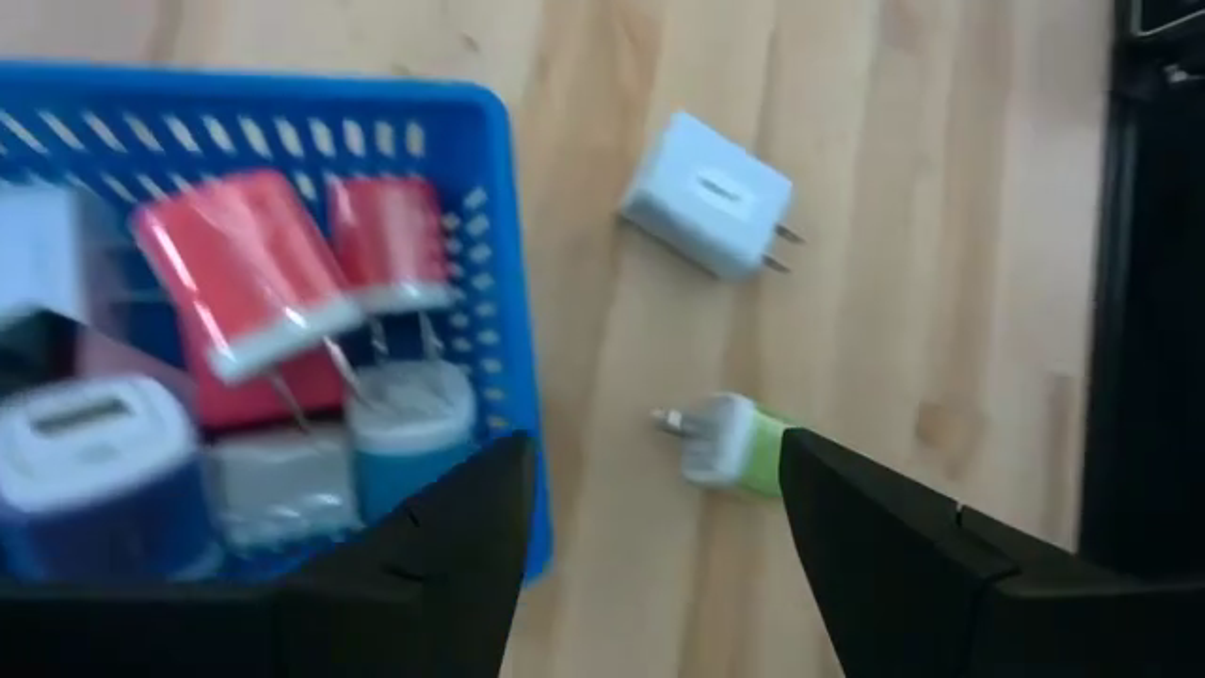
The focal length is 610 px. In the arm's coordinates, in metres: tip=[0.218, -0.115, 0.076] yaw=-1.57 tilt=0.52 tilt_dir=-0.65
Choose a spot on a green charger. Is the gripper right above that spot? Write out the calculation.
Green charger: at (729, 432)
Going straight down, the gripper lands at: (547, 421)
Gap right in the image ≈ 0.050 m
Gap up in the image ≈ -0.003 m
Image right, in the arm's axes = (cos(yaw), sin(yaw)) = (cos(-1.57), sin(-1.57)) = (0.001, -1.000)
Image up, in the arm's axes = (-sin(yaw), cos(yaw)) = (1.000, 0.001)
Move = gap right · image right + gap up · image up = 0.050 · (0.001, -1.000) + (-0.003) · (1.000, 0.001) = (-0.003, -0.050) m
Goal = tip + move = (0.218, -0.115) + (-0.003, -0.050) = (0.215, -0.165) m
Distance to move = √((-0.003)² + (-0.050)²) = 0.050 m
Lined up (within 0.02 m)? 0.050 ≥ 0.02, so no
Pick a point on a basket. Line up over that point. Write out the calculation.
Basket: at (132, 132)
Going straight down, the gripper lands at: (547, 421)
Gap right in the image ≈ -0.098 m
Gap up in the image ≈ 0.064 m
Image right, in the arm's axes = (cos(yaw), sin(yaw)) = (cos(-1.57), sin(-1.57)) = (0.001, -1.000)
Image up, in the arm's axes = (-sin(yaw), cos(yaw)) = (1.000, 0.001)
Move = gap right · image right + gap up · image up = -0.098 · (0.001, -1.000) + 0.064 · (1.000, 0.001) = (0.064, 0.098) m
Goal = tip + move = (0.218, -0.115) + (0.064, 0.098) = (0.282, -0.017) m
Distance to move = √(0.064² + 0.098²) = 0.117 m
Already lined up (within 0.02 m)? 0.117 ≥ 0.02, so no
